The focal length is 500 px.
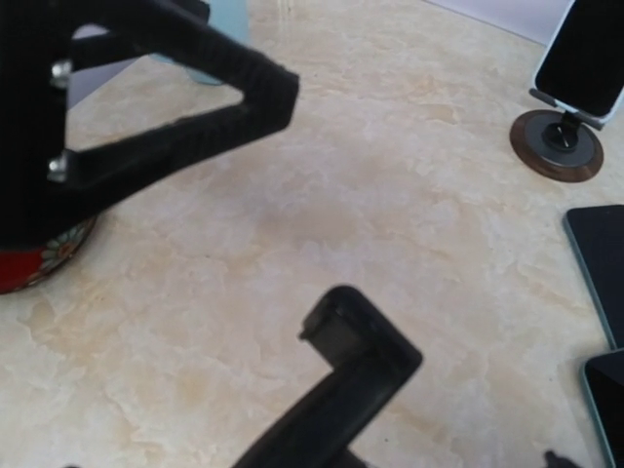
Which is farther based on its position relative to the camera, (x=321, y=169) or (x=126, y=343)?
(x=321, y=169)

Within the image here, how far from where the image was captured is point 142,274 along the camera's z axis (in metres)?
0.378

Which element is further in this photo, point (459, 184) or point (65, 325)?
point (459, 184)

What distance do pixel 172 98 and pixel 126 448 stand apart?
0.345m

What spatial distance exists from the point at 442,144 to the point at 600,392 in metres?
0.254

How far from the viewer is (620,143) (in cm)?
44.8

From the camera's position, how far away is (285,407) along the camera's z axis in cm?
31.7

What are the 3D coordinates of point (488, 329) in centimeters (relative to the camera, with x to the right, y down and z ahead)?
(13.1, 6.8, 34.3)

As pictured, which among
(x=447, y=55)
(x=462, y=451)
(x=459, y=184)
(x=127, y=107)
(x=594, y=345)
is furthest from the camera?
(x=447, y=55)

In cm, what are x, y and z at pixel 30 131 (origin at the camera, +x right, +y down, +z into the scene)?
(-5.3, -2.0, 8.6)

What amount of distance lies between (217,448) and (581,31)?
422mm

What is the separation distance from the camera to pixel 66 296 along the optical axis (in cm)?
36.7

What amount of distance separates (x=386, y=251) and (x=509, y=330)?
0.110 meters

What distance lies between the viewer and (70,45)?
8.3 centimetres

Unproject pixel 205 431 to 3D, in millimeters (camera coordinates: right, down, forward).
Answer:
(-66, 128, 308)

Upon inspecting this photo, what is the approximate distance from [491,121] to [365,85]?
134 millimetres

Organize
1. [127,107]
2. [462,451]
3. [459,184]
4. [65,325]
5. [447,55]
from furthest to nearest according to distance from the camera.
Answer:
[447,55] > [127,107] > [459,184] > [65,325] > [462,451]

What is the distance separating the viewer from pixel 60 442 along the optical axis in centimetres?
30.2

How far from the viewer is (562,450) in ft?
0.950

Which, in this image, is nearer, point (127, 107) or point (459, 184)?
point (459, 184)

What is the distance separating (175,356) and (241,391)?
55 mm

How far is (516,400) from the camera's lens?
0.312 metres

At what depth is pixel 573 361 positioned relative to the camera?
1.066 feet
